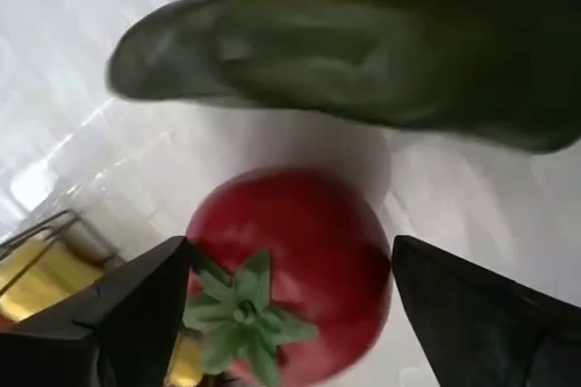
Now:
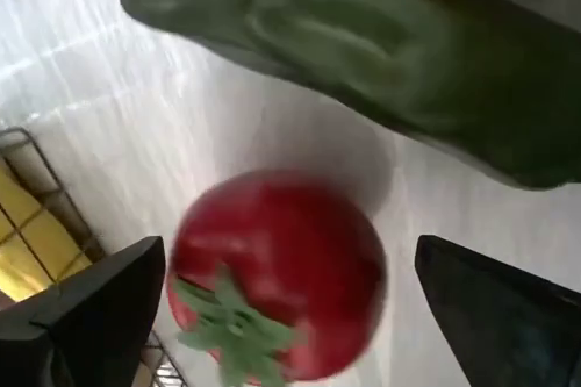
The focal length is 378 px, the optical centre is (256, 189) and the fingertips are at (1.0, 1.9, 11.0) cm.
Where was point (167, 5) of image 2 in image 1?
[148, 75]
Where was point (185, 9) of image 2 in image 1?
[165, 74]
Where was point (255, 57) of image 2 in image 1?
[239, 99]
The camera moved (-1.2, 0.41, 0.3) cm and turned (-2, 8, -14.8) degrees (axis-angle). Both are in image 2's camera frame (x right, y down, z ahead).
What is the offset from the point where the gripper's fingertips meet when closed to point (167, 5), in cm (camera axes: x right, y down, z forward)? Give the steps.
Match in image 1: (148, 75)
Lens distortion: small
Without the rotation = (148, 75) rotated by (2, -8, 14.8) degrees = (124, 23)
Disparity in x = 124 - 167 = -43 px
Pixels from centre = 124 - 256 = -132 px
Depth = (focal length × move right - pixels from centre × move ahead) / disparity = (378 × (-1.2) - (-132) × 0.3) / (-43) = (-453.6 - (-39.6)) / (-43) = -414 / (-43) = 9.6 cm
Right of the camera = (x - centre x) × depth / focal length = (167 - 256) × 9.6 / 378 = -2.3 cm
Down from the camera = (y - centre y) × depth / focal length = (5 - 189) × 9.6 / 378 = -4.7 cm
From the fingertips = (right, down, depth) - fingertips = (-2.3, -4.7, 9.6) - (1.0, 1.9, 11.0) = (-3.3, -6.6, -1.4) cm
Would the fingertips close on that exact spot? no
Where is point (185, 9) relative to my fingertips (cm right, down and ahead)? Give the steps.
Match in image 1: (165, 74)
Lens distortion: small
Without the rotation = (165, 74) rotated by (2, -8, 14.8) degrees = (143, 27)
Disparity in x = 143 - 185 = -42 px
Pixels from centre = 143 - 256 = -113 px
Depth = (focal length × move right - pixels from centre × move ahead) / disparity = (378 × (-1.2) - (-113) × 0.3) / (-42) = (-453.6 - (-33.9)) / (-42) = -419.7 / (-42) = 10.0 cm
Right of the camera = (x - centre x) × depth / focal length = (185 - 256) × 10.0 / 378 = -1.9 cm
Down from the camera = (y - centre y) × depth / focal length = (9 - 189) × 10.0 / 378 = -4.8 cm
From the fingertips = (right, down, depth) - fingertips = (-1.9, -4.8, 10.0) - (1.0, 1.9, 11.0) = (-2.9, -6.7, -1.0) cm
Would the fingertips close on that exact spot? no
